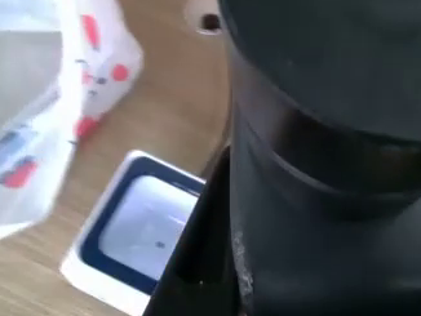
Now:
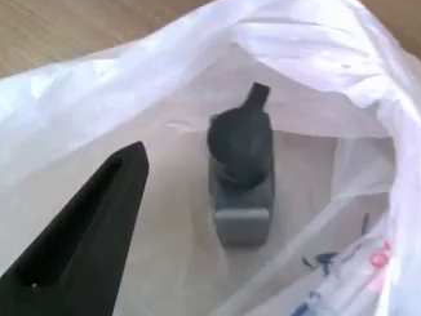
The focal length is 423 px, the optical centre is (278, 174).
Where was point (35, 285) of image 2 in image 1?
on the gripper
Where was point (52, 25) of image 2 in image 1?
out of view
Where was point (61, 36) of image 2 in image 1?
out of view
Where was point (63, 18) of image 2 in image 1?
out of view
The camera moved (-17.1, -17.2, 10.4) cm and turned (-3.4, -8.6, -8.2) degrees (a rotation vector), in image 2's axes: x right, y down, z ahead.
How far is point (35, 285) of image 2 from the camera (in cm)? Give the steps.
Match in image 1: it moves with the camera, so can't triangulate
Estimated depth: about 7.4 cm
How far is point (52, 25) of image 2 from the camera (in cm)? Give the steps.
Match in image 1: out of view, so can't triangulate
Estimated depth: about 31.2 cm
